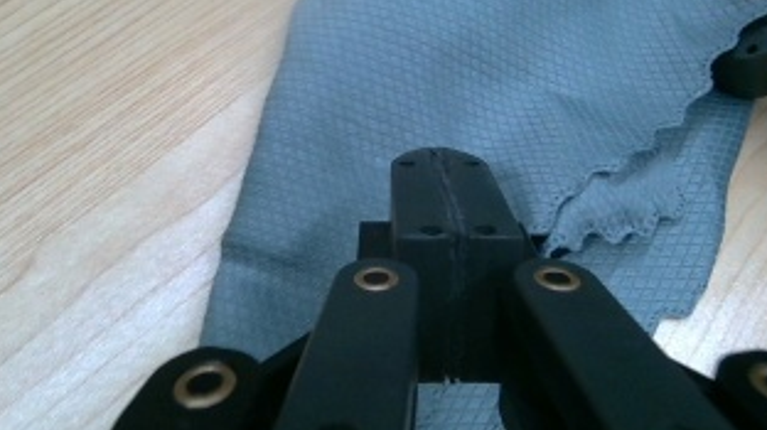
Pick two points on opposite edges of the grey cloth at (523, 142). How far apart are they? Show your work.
True size ≈ 13.5 cm
Edges: (273, 86), (724, 188)
Apparent size = sqrt((724 - 273)^2 + (188 - 86)^2) = 462 px
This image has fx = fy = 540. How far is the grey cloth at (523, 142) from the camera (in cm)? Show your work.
Depth = focal length * true size / apparent size = 540 * 13.5 / 462 = 15.8 cm
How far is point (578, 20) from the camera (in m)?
0.168
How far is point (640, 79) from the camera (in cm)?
15.9
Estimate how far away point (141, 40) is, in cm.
17.1
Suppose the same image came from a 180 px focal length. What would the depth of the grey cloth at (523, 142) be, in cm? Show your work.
Depth = focal length * true size / apparent size = 180 * 13.5 / 462 = 5.3 cm
